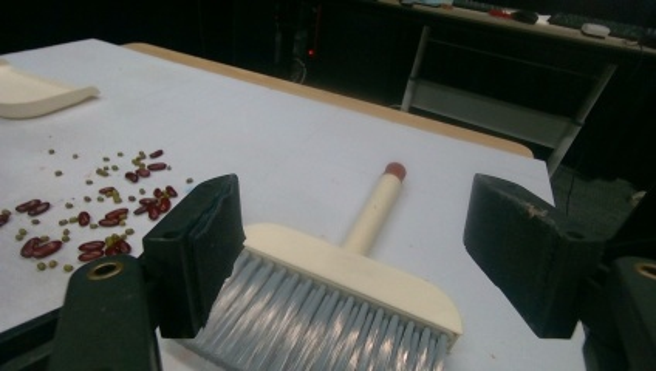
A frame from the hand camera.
**Question:** Estimate how far from the lens the brush at pixel x=341, y=285 is. Report lengths in centimetres. Round it. Leave out the unit.
**Answer:** 21

**Question:** Who is nearer to the camera, the surface at x=406, y=68 or the surface at x=308, y=303?
**Answer:** surface at x=308, y=303

**Question:** What is the range offset of the surface at x=551, y=31 behind the surface at x=348, y=184 in centimetres? Round it. Leave out the unit.
**Answer:** 71

**Question:** which of the surface at x=25, y=36 and the surface at x=348, y=269 does the camera see from farther away
**Answer:** surface at x=25, y=36

